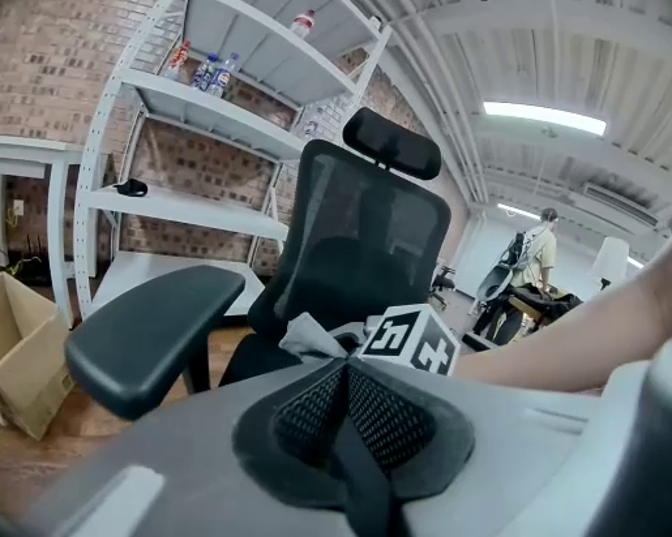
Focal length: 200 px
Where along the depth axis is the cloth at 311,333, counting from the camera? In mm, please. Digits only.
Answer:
253
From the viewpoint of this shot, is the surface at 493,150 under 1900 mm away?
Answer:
No
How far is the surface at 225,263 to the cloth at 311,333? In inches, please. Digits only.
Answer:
52.6
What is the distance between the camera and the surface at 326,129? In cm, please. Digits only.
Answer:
141.8
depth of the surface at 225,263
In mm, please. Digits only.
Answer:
1335
